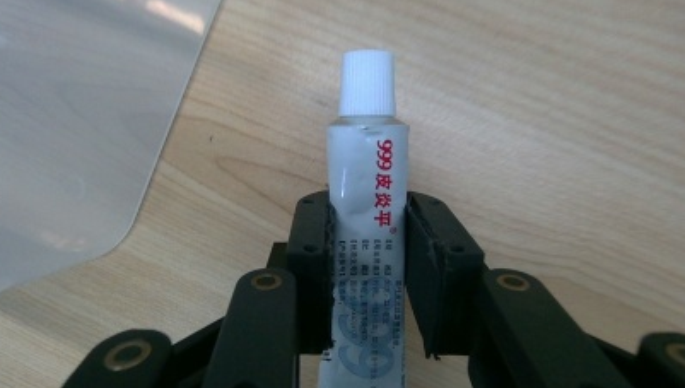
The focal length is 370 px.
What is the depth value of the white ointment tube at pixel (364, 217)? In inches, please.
About 4 in.
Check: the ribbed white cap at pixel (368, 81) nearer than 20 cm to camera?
Yes.
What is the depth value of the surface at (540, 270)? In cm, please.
About 13 cm.
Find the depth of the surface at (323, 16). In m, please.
About 0.13 m.
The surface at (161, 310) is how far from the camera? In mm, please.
About 142 mm.
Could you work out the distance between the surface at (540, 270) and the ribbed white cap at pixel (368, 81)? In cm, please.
About 9 cm.
